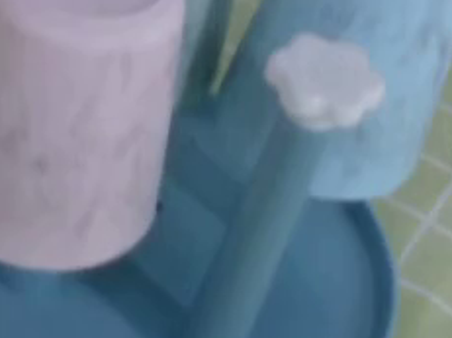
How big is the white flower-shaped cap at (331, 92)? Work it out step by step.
True size ≈ 3.1 cm
Endpoints: (294, 37), (355, 126)
Size in the image = √((355 − 294)² + (126 − 37)²) = 108 px
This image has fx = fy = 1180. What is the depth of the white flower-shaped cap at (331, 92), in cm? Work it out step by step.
Distance from the camera = focal length × true size / size in the image = 1180 × 3.1 / 108 = 33.9 cm
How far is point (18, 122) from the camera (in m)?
0.324
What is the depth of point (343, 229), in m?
0.482
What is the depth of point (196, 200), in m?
0.476
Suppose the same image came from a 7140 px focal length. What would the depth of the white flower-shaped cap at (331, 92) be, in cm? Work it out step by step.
Distance from the camera = focal length × true size / size in the image = 7140 × 3.1 / 108 = 204.9 cm
